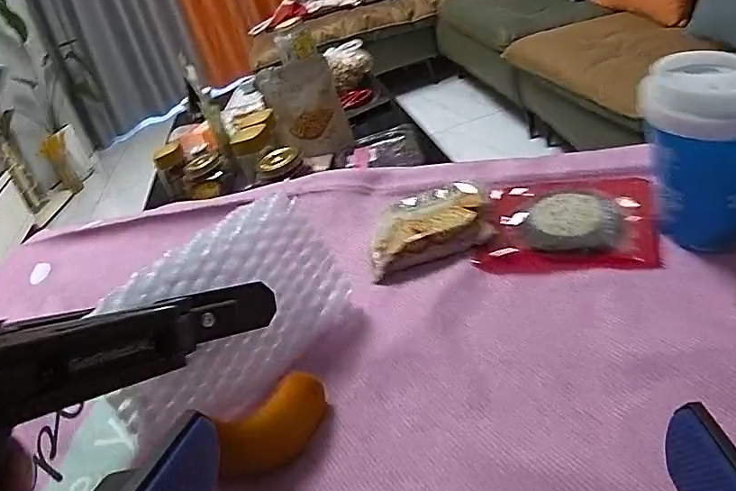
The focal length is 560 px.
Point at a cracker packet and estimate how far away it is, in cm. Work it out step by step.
Position in the image: (431, 229)
Edges: (371, 247), (484, 206)
Apparent span = √((484 - 371)² + (247 - 206)²) = 120 px
Real span ≈ 5.8 cm
Depth = focal length · real span / apparent span = 560 · 5.8 / 120 = 27.1 cm
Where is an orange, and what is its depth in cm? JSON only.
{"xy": [274, 436], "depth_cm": 18.3}
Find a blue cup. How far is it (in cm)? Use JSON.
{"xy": [711, 152], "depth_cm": 19.5}
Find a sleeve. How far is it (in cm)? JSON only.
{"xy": [313, 268], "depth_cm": 22.7}
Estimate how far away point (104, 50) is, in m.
3.050
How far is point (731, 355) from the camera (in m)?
0.179
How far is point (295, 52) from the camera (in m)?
1.694
